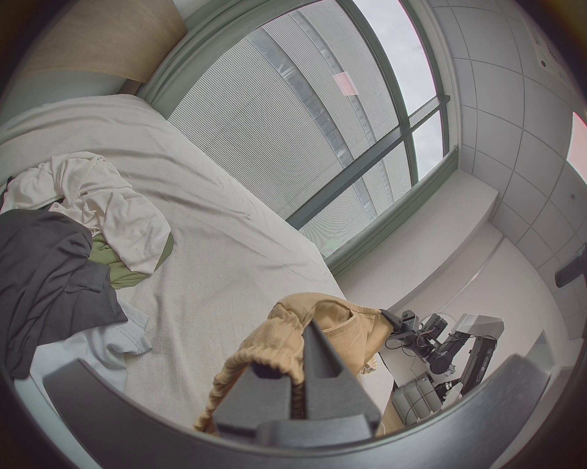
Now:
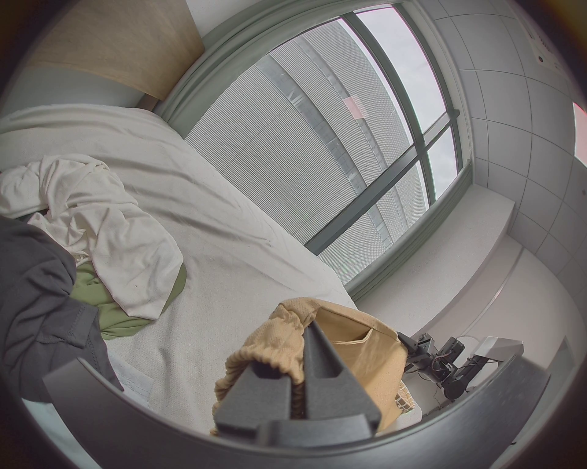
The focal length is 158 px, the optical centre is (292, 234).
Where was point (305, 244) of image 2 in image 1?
[288, 217]
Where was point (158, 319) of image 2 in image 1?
[152, 273]
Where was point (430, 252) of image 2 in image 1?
[409, 231]
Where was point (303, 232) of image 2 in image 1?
[287, 206]
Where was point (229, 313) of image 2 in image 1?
[208, 271]
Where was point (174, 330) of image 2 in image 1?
[164, 282]
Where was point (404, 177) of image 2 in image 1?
[390, 156]
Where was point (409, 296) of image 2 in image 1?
[386, 271]
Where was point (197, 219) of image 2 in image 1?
[181, 196]
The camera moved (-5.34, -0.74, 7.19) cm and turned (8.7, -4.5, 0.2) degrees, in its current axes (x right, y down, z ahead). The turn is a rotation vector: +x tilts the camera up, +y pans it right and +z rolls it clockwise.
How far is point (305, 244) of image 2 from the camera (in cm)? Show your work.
Match in image 1: (288, 217)
Lens distortion: small
With the camera's turn undone = (288, 217) rotated by (-8.7, 4.5, -0.2) degrees = (300, 241)
Parallax in x = 300 − 305 = -5 px, too small to triangulate
Estimated depth ≈ 152.2 cm
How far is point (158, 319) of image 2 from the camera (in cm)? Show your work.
Match in image 1: (152, 273)
Lens distortion: too large to triangulate
Estimated depth ≈ 15.5 cm
